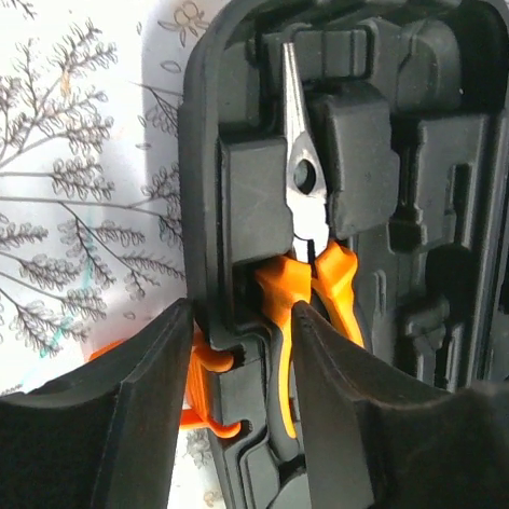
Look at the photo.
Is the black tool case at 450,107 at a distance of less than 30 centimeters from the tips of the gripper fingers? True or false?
true
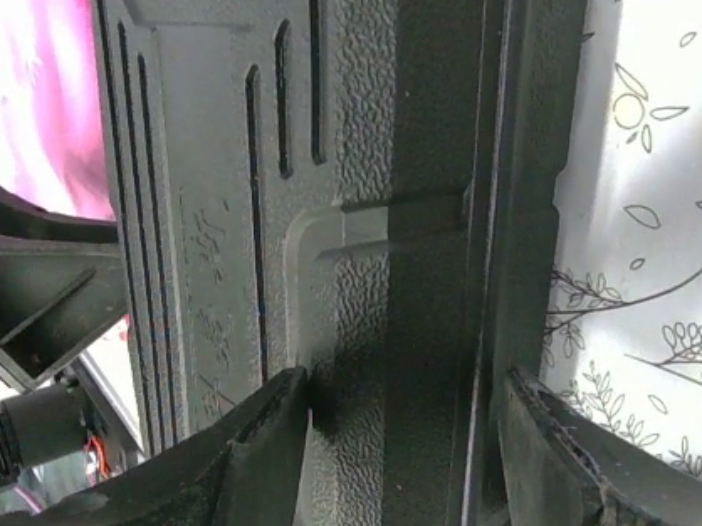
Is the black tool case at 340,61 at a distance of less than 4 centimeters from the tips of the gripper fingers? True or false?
false
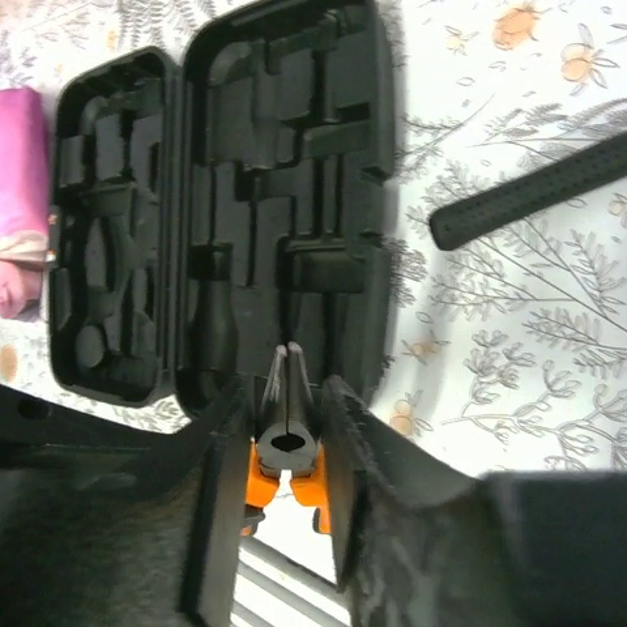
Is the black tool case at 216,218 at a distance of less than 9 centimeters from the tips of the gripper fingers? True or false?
false
